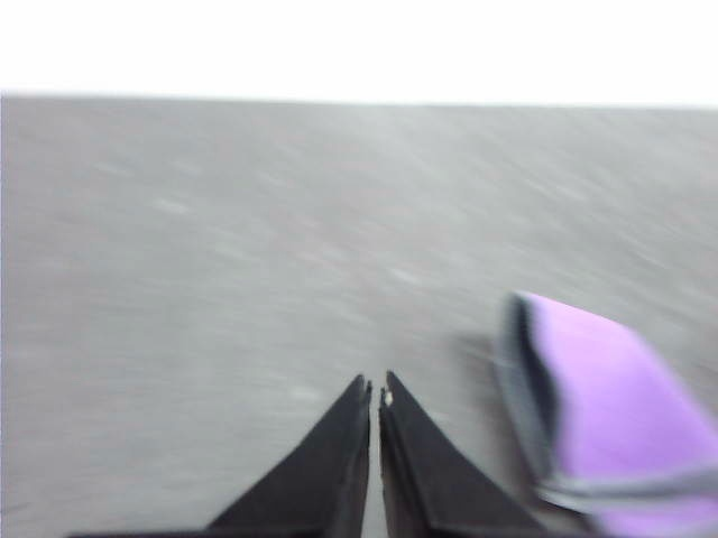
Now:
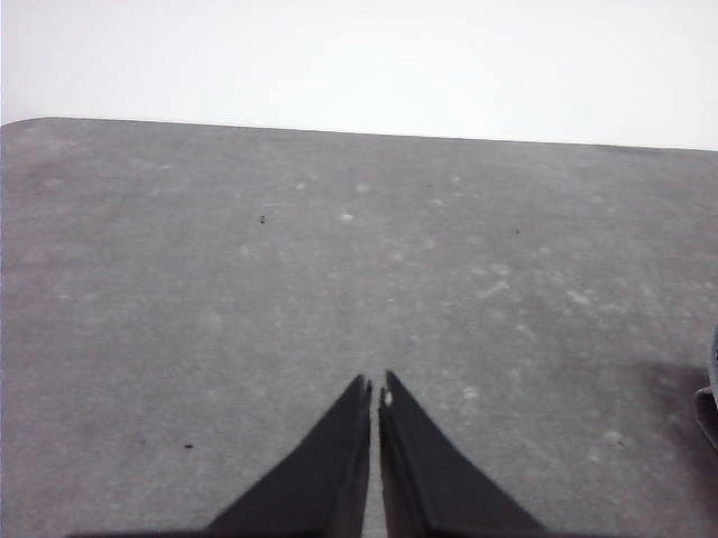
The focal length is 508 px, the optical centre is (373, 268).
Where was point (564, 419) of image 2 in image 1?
hidden
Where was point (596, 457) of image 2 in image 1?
hidden
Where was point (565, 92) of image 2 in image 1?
[391, 52]
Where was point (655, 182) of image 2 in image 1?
[473, 142]
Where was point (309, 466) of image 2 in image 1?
on the gripper
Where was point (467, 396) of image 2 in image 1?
[302, 398]
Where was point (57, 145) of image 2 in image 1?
out of view
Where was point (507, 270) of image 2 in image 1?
[340, 253]
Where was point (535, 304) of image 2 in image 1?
[366, 287]
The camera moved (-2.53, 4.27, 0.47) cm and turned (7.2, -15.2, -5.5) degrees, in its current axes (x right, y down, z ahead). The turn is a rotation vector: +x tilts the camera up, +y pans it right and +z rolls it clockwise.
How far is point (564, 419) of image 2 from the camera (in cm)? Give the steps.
Same point in image 1: hidden, so can't triangulate
Depth ~ 28.3 cm
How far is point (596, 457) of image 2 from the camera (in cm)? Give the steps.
Same point in image 1: hidden, so can't triangulate
Depth ~ 26.2 cm
